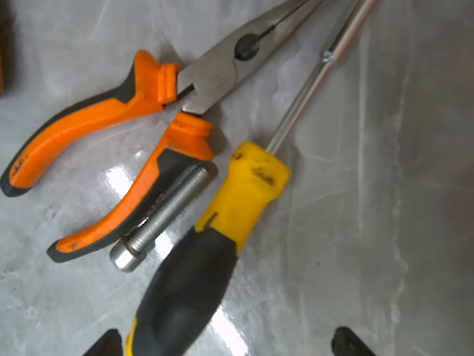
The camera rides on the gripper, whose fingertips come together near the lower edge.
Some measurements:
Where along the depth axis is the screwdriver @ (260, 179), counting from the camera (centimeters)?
Estimated at 10.8 centimeters.
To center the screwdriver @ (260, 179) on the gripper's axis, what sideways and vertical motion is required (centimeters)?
1.5 centimeters to the right and 4.2 centimeters up to line up with the screwdriver @ (260, 179).
